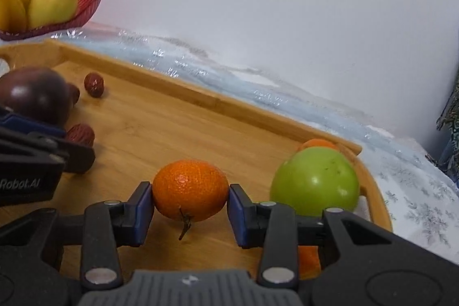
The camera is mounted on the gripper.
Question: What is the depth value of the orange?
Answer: 12.9 centimetres.

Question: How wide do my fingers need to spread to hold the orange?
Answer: 3.4 centimetres.

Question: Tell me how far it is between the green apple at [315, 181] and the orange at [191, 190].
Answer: 8.0 centimetres.

